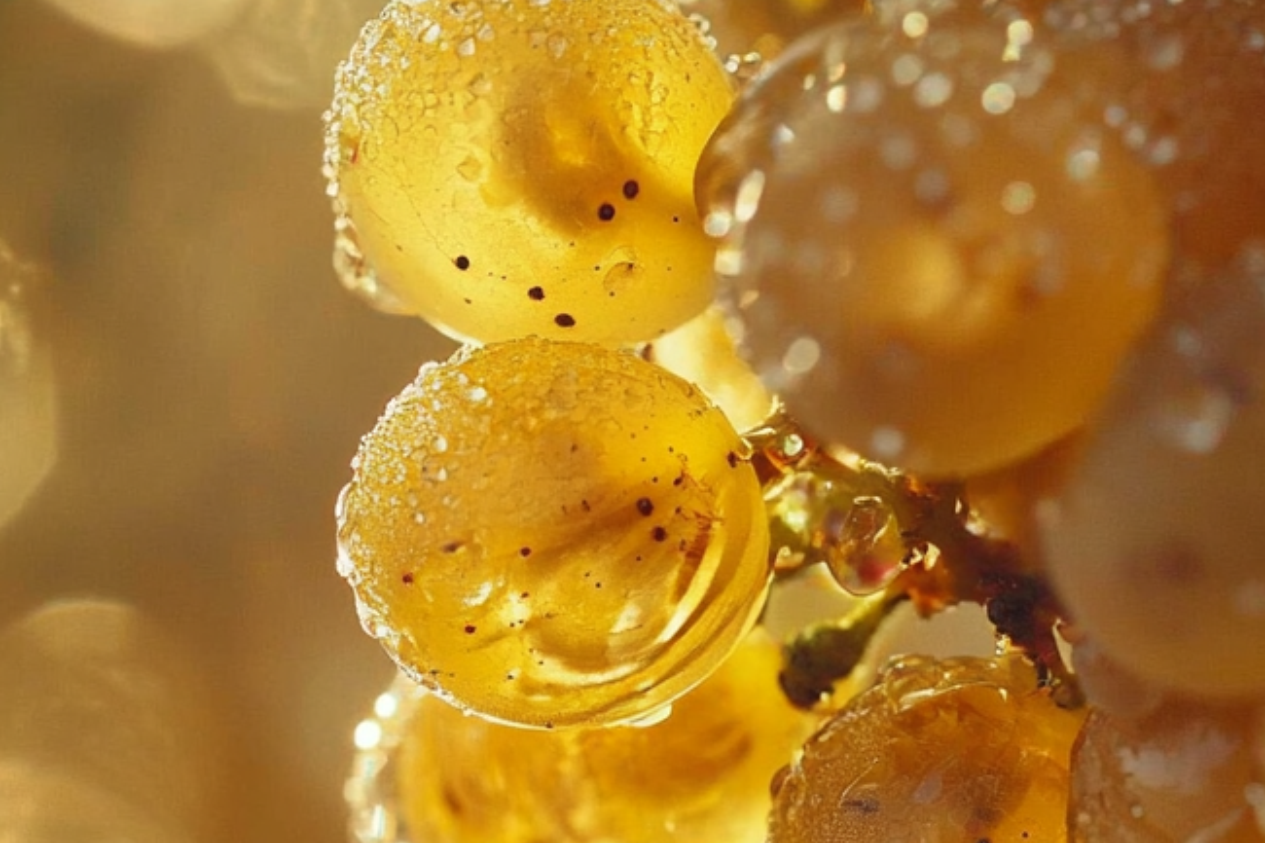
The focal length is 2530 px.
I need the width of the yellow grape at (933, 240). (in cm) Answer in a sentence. The yellow grape at (933, 240) measures 1.7 cm across.
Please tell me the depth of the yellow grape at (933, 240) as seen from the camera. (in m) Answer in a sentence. Relative to the camera, the yellow grape at (933, 240) sits at a depth of 0.090 m.
